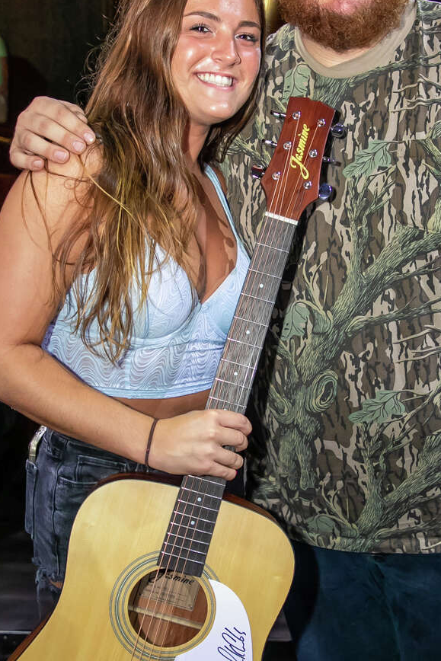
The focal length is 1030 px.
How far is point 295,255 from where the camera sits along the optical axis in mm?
1796

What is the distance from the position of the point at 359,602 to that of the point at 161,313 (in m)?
0.67

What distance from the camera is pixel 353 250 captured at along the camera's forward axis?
174 cm

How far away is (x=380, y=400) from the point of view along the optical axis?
68.8 inches

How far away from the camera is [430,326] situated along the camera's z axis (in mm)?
1720

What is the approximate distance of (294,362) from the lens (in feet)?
5.92

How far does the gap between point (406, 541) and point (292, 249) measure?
0.55m

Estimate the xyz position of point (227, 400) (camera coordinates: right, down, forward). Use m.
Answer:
(0.01, 0.12, 1.69)

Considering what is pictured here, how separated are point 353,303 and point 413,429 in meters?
0.24

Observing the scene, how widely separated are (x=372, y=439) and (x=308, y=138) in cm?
53

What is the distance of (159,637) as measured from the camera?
1657 millimetres

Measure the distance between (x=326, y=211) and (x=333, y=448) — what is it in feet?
1.36

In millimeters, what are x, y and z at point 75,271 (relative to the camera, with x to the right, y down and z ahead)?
(-241, -98, 1724)

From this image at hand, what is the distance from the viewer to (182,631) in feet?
5.43

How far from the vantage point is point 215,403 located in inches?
67.0

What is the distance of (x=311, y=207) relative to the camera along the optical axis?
177 centimetres

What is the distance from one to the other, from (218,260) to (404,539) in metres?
0.60

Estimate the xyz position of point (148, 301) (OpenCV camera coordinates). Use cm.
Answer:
(-12, -5, 172)
